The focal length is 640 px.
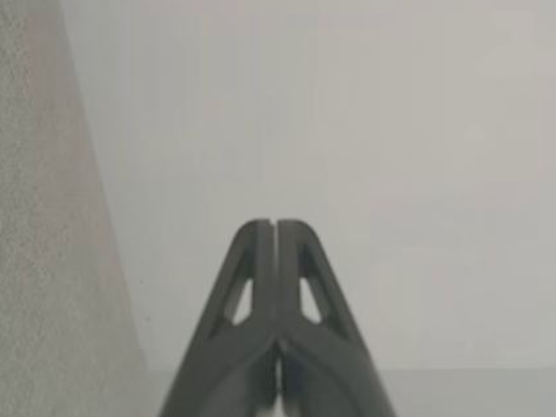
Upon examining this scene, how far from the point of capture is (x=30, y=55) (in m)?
0.310

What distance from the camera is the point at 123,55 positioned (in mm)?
574

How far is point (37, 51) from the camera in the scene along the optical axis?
1.044 feet

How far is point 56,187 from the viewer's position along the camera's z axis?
34.3cm

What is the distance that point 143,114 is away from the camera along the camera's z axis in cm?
61.4

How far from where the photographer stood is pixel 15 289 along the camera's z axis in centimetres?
29.3

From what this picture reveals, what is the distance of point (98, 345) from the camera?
424 millimetres
